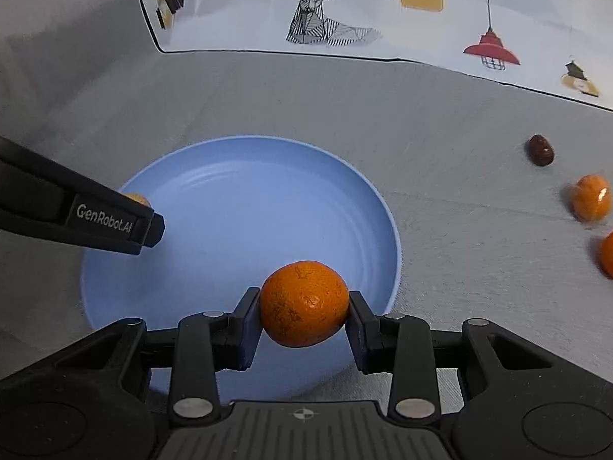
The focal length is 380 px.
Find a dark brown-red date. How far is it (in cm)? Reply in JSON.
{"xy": [539, 150], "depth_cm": 29.4}
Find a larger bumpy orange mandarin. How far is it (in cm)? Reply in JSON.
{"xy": [304, 303], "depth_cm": 12.0}
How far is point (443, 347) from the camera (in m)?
0.09
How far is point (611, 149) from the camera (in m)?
0.31
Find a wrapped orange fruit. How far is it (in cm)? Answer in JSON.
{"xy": [591, 197], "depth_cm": 24.1}
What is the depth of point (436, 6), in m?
0.44
